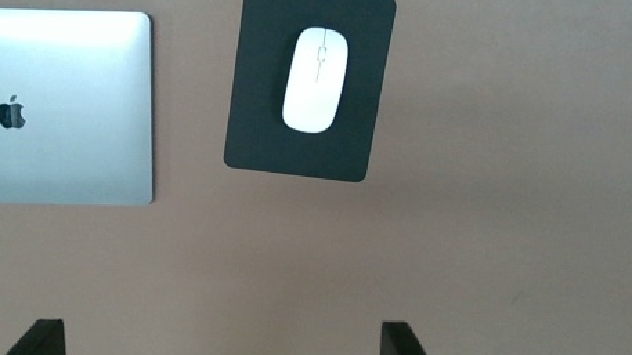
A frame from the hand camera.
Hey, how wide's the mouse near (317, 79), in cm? 5.8 centimeters
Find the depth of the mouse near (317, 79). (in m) 0.570 meters
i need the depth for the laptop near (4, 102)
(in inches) 22.7 inches
